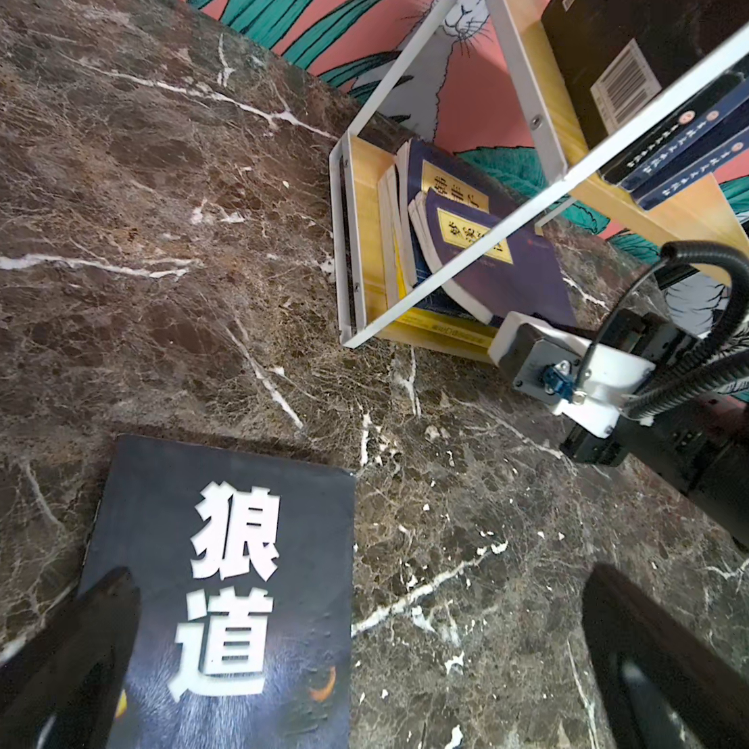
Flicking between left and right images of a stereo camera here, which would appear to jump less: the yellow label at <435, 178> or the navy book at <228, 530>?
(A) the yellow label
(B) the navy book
A
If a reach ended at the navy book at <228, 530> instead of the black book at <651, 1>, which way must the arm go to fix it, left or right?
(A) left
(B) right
B
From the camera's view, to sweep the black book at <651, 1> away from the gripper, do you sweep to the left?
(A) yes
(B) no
B
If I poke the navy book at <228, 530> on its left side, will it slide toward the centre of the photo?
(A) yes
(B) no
A
